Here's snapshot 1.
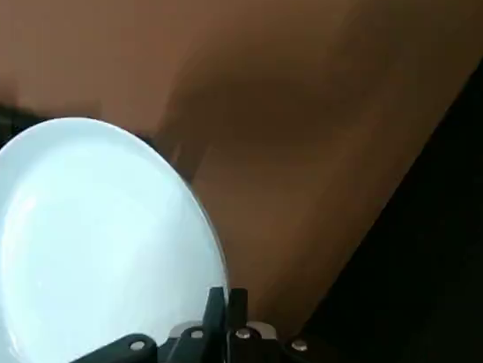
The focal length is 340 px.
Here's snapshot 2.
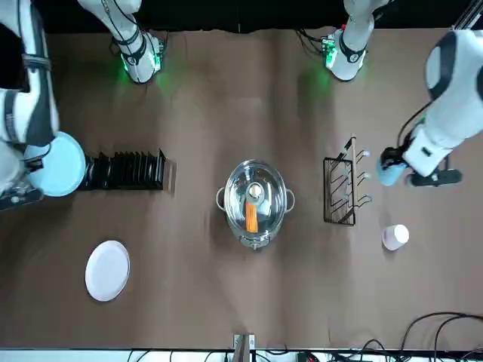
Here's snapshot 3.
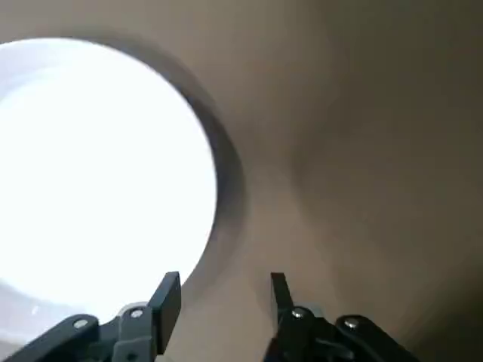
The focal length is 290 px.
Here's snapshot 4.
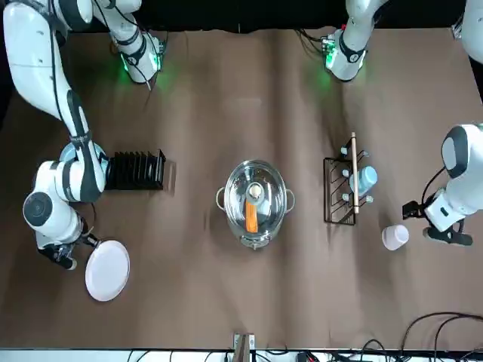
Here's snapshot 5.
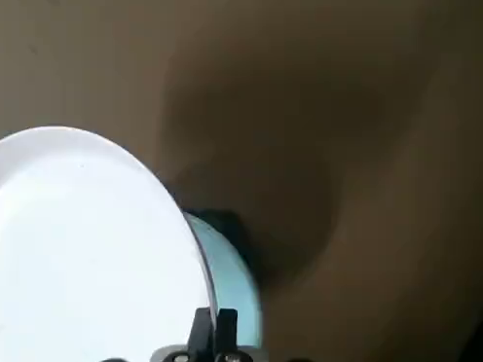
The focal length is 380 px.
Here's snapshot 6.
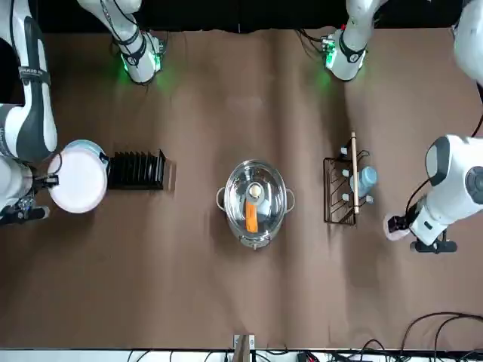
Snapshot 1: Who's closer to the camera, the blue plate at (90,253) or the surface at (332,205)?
the blue plate at (90,253)
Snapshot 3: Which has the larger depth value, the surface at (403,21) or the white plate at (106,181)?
the surface at (403,21)
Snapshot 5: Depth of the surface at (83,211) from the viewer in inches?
6.7 in
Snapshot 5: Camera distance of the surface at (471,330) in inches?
23.2 in
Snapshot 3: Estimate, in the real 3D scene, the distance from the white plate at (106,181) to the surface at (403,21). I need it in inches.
9.9 in
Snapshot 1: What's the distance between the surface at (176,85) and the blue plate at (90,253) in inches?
9.4 in
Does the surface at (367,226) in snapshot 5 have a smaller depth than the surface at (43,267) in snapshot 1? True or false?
false
